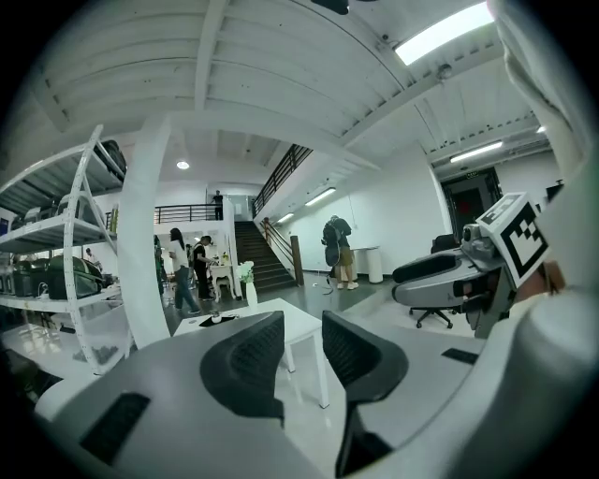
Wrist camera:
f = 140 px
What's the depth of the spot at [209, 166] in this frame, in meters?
approximately 5.248 m
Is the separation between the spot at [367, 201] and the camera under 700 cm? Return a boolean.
true
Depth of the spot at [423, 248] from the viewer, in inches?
approximately 81.9 in
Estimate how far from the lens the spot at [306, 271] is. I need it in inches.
approximately 198.8 in
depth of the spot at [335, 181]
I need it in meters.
approximately 3.530 m
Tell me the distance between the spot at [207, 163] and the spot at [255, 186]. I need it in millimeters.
approximately 2540 mm
